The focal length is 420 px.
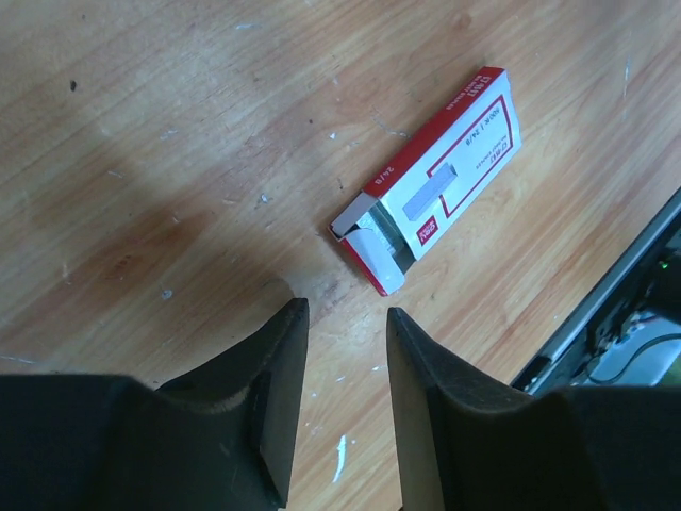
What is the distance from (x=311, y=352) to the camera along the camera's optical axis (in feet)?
0.546

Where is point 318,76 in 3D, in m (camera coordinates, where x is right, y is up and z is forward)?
(-0.008, 0.053, 0.120)

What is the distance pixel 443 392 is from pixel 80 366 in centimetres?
9.8

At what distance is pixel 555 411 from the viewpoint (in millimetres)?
33

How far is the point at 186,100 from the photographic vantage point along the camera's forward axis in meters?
0.101

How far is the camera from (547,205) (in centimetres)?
23.7

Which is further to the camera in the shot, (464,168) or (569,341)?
(569,341)

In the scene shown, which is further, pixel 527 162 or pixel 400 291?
pixel 527 162

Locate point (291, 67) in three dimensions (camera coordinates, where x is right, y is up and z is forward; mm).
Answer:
(-15, 53, 114)

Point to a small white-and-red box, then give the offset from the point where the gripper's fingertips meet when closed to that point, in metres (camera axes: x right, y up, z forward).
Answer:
[442,181], offset (0.036, 0.047, 0.003)

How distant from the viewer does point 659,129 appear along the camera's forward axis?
294mm

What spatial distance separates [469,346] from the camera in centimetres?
25.0

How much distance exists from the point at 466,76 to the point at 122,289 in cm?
13.8

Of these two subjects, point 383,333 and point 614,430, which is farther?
point 383,333

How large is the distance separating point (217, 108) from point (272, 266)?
53 millimetres

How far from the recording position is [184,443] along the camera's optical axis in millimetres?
48

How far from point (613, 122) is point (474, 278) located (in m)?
0.132

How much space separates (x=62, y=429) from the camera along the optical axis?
1.24 inches
